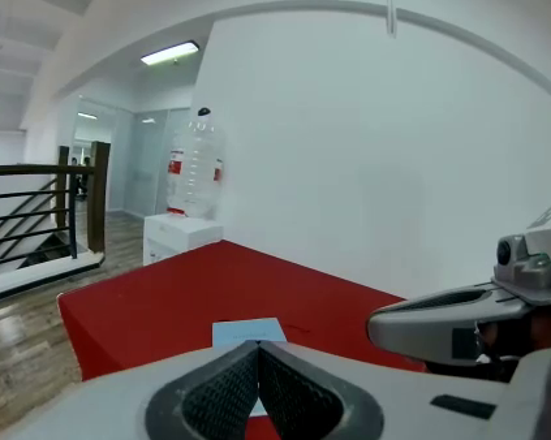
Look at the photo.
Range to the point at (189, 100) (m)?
3.352m.
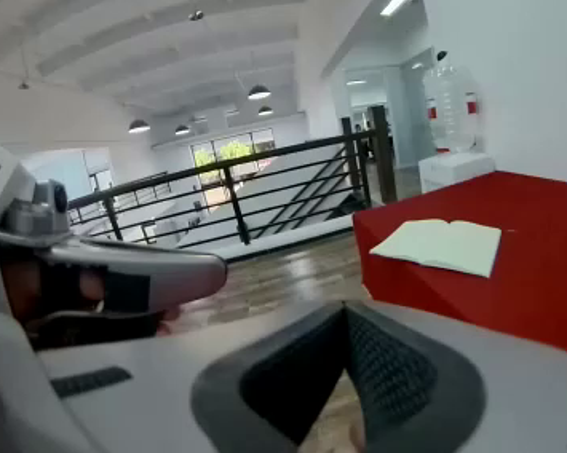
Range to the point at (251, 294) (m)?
2.072m.
